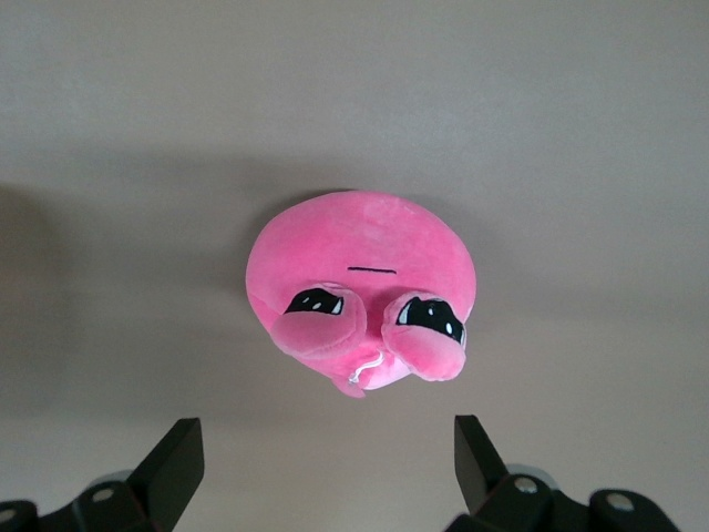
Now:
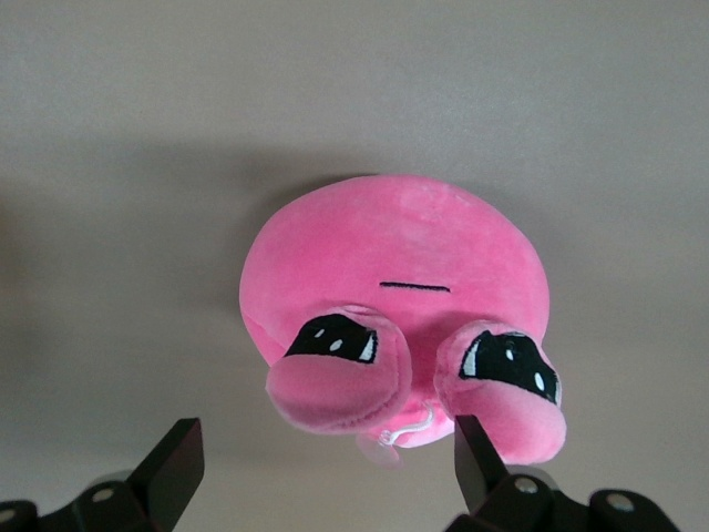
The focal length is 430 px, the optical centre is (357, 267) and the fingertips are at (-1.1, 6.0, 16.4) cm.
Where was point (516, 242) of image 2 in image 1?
[448, 240]
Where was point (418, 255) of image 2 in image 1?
[375, 248]
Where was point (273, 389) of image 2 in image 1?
[274, 334]
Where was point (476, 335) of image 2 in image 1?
[409, 299]
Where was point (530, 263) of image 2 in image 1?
[458, 255]
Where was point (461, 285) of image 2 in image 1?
[404, 269]
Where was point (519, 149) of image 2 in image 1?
[458, 170]
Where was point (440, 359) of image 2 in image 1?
[385, 315]
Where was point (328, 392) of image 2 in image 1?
[311, 331]
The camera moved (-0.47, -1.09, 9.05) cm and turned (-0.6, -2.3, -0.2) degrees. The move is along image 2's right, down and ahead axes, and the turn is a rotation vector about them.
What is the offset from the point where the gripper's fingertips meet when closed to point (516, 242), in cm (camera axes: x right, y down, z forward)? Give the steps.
In image 1: (448, 240)
Lens distortion: small
Without the rotation = (448, 240) rotated by (0.6, 2.3, 0.2) degrees = (466, 236)
Shift in x = 466 - 516 = -50 px
Pixels from centre = 466 - 357 = 109 px
Depth = (focal length · move right - pixels from centre · move ahead) / shift = (430 · (-0.47) - 109 · 9.05) / (-50) = (-202.1 - 986.45) / (-50) = -1188.55 / (-50) = 23.8 cm
Right of the camera = (x - centre x) · depth / focal length = (516 - 357) · 23.8 / 430 = 8.8 cm
Down from the camera = (y - centre y) · depth / focal length = (242 - 267) · 23.8 / 430 = -1.4 cm
From the fingertips = (right, down, depth) - fingertips = (8.8, -1.4, 23.8) - (-1.1, 6.0, 16.4) = (9.9, -7.4, 7.4) cm
Between the fingers? no
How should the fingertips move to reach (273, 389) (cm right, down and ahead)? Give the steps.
In image 1: (274, 334)
Lens distortion: small
Without the rotation = (274, 334) rotated by (0.6, 2.3, 0.2) degrees = (292, 329)
Shift in y = 329 - 389 = -60 px
Pixels from centre = 329 - 267 = 62 px
Depth = (focal length · move down - pixels from centre · move ahead) / shift = (430 · (-1.09) - 62 · 9.05) / (-60) = (-468.7 - 561.1) / (-60) = -1029.8 / (-60) = 17.2 cm
Right of the camera = (x - centre x) · depth / focal length = (273 - 357) · 17.2 / 430 = -3.4 cm
Down from the camera = (y - centre y) · depth / focal length = (389 - 267) · 17.2 / 430 = 4.9 cm
From the fingertips = (right, down, depth) - fingertips = (-3.4, 4.9, 17.2) - (-1.1, 6.0, 16.4) = (-2.3, -1.1, 0.8) cm
Between the fingers? maybe
